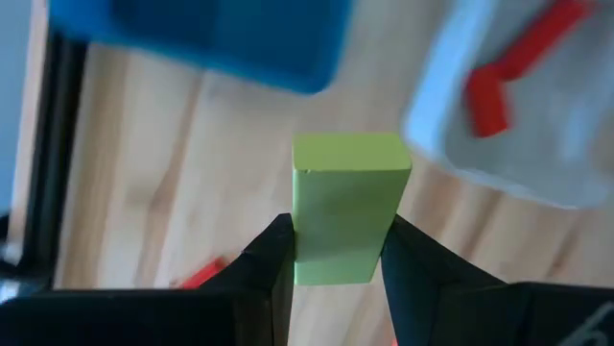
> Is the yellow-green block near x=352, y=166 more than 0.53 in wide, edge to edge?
Yes
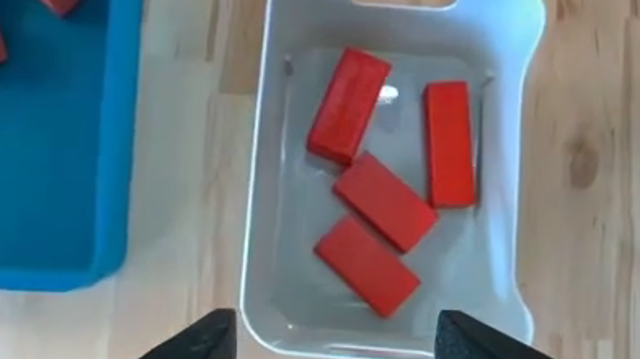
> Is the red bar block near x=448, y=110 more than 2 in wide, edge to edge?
No
